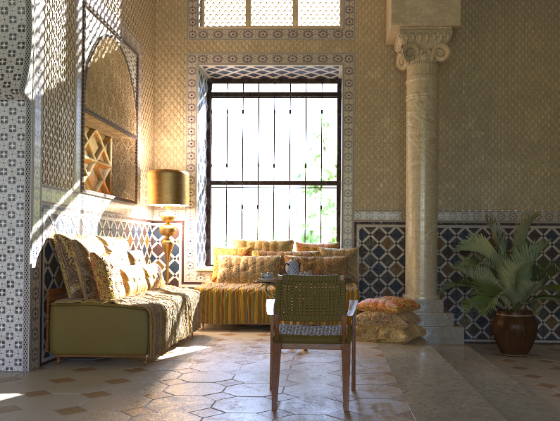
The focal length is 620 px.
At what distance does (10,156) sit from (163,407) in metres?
3.58

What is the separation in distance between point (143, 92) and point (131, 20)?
4.22 ft

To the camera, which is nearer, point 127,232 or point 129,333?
point 129,333

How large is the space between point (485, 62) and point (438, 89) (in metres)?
1.04

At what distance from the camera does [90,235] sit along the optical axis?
9.00m

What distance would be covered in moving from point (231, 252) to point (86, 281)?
13.6 ft

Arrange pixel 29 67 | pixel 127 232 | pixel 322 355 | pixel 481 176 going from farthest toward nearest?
pixel 481 176 → pixel 127 232 → pixel 322 355 → pixel 29 67

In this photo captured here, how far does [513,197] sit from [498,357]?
3.27m

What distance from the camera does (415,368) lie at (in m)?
7.39

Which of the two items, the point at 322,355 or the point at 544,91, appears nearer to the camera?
the point at 322,355

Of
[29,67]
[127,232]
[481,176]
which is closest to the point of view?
[29,67]

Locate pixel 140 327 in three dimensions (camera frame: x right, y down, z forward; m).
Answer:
(-1.67, 1.40, 7.50)

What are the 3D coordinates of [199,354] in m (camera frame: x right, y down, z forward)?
(-1.08, 1.94, 8.38)

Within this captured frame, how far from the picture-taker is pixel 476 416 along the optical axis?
527 centimetres

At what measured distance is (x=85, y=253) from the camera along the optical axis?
25.8 feet

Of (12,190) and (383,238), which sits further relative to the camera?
(383,238)

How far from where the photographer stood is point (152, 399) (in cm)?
591

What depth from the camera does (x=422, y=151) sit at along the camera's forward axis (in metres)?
11.0

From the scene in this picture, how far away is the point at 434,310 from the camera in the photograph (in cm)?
1078

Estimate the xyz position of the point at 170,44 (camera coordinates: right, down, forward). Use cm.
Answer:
(-212, -322, 1246)

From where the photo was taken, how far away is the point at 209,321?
10762mm

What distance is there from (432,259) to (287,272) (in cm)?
338

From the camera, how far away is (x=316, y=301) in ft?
18.2
